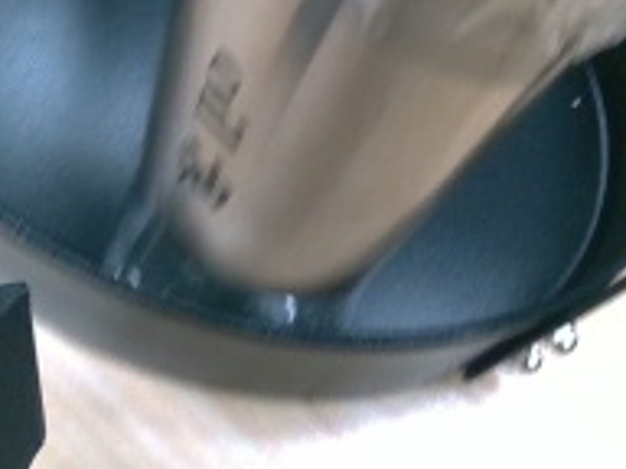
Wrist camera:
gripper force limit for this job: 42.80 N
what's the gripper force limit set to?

the gripper force limit is 42.80 N.

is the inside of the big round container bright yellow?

no, it's dark blue-grey

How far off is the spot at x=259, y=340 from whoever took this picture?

145 mm

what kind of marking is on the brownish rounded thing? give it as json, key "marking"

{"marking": "blurry dark lettering"}

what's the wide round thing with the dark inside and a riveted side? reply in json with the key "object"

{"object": "pan"}

